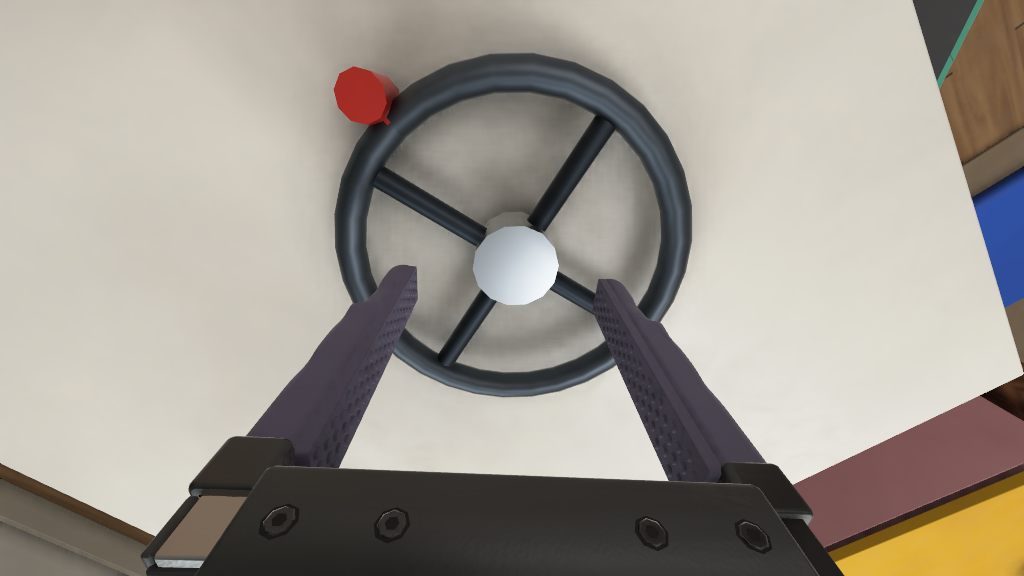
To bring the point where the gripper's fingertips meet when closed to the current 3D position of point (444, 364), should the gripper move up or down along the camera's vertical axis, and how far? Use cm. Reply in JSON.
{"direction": "down", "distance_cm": 4.6}

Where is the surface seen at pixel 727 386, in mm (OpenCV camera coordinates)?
(161, 73, 274)

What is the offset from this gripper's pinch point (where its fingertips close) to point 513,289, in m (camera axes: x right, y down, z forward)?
(0.003, 0.000, 0.025)

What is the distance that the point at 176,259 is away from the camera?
22.3 centimetres

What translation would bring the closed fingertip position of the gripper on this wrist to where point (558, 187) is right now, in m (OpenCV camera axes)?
(0.025, -0.050, 0.013)

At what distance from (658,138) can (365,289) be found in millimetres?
167

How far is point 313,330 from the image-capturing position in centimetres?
24.6

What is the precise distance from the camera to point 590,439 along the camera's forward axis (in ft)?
0.964

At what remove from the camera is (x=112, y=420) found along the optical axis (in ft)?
0.900

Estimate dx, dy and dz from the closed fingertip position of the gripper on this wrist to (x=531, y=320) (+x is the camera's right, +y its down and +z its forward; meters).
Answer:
(0.015, 0.021, 0.078)

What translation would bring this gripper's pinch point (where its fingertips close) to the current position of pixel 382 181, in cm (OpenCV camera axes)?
(-6.0, -5.2, 0.9)

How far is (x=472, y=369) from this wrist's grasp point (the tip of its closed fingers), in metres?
0.085

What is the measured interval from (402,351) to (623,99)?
0.574 ft

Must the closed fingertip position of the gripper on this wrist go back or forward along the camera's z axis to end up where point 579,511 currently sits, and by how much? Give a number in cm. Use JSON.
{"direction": "back", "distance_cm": 11.3}

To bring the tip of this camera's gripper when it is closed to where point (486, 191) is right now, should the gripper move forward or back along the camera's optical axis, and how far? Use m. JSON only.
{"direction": "forward", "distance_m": 0.042}

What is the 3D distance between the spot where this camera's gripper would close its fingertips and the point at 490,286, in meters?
0.026

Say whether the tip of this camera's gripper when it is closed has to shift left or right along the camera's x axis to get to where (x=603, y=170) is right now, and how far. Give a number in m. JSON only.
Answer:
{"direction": "right", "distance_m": 0.054}

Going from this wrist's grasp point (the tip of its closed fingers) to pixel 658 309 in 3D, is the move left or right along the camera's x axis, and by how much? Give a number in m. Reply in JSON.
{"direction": "right", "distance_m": 0.085}

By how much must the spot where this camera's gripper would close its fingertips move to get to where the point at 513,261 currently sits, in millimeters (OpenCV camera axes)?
(3, -14, 18)

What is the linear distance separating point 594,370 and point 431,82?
6.96 inches
